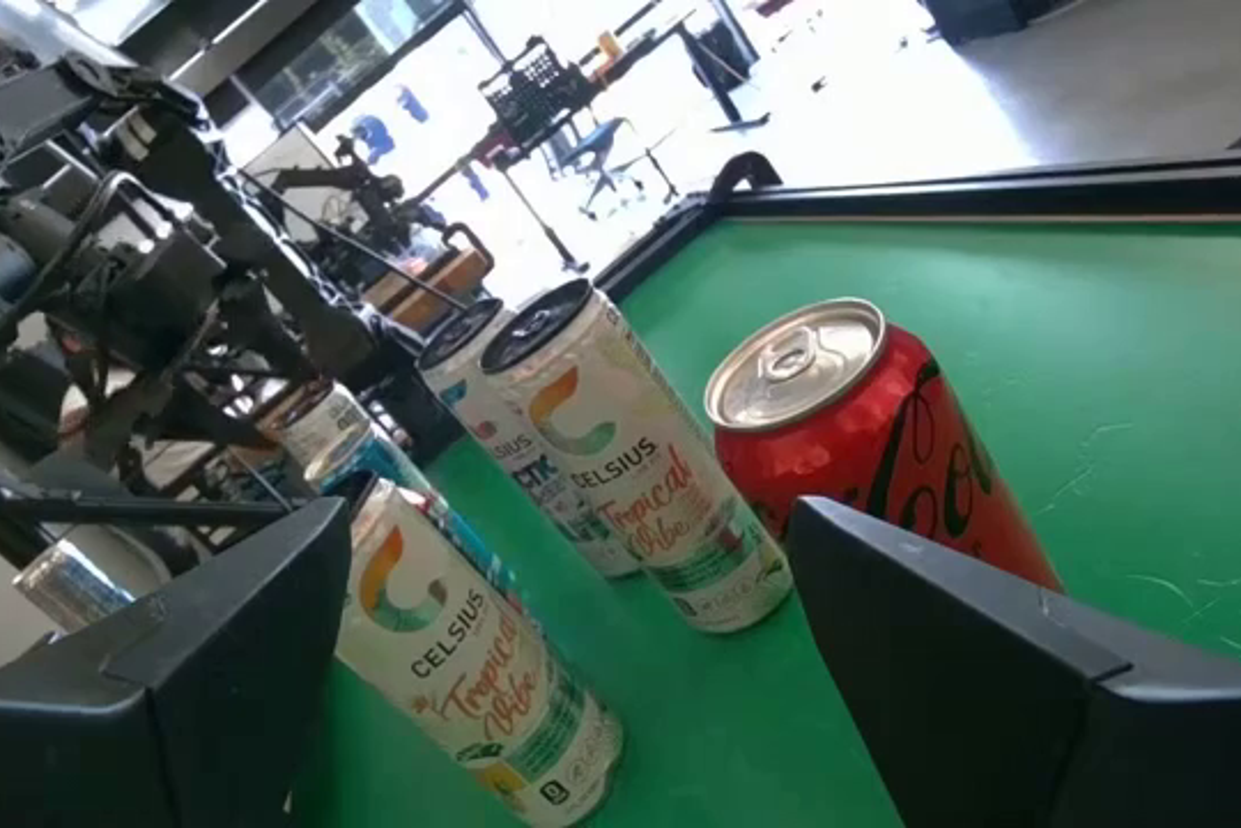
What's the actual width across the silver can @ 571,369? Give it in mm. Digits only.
53
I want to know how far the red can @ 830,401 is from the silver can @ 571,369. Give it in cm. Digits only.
10.5
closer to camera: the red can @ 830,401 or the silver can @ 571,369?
red can
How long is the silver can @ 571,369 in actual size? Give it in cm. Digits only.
16.5
